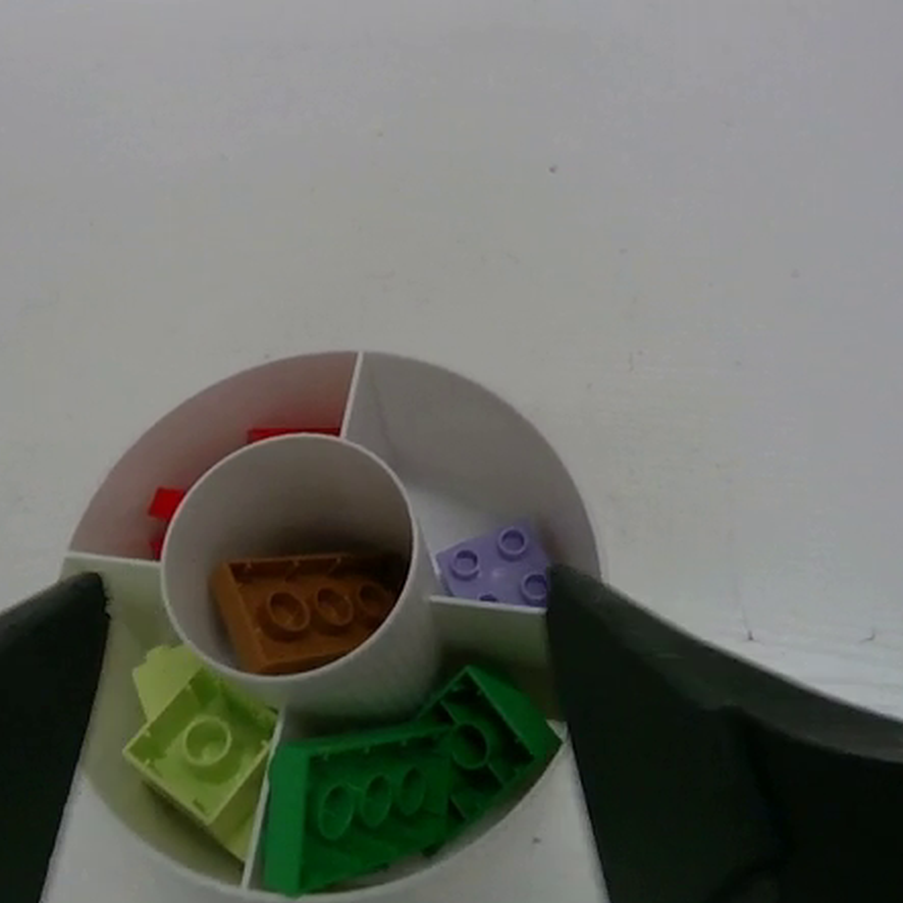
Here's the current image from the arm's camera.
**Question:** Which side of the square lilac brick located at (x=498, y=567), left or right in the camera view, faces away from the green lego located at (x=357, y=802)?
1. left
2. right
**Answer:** 2

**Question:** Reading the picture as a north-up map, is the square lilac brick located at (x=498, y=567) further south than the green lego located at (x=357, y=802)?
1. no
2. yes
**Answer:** 1

